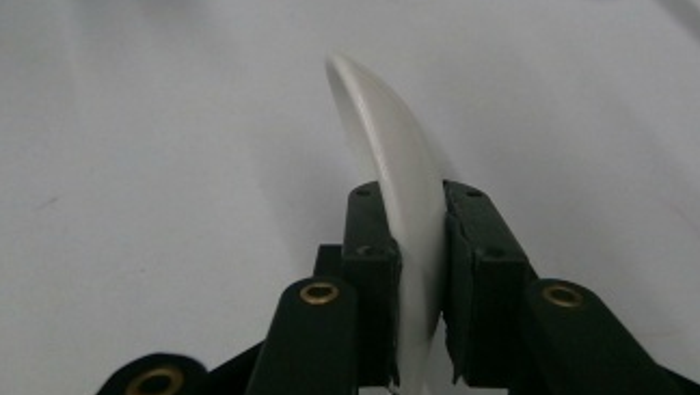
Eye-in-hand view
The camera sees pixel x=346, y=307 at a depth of 6.4 centimetres.
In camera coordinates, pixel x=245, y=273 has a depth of 12.8 centimetres.
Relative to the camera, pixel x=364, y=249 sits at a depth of 7.5 centimetres.
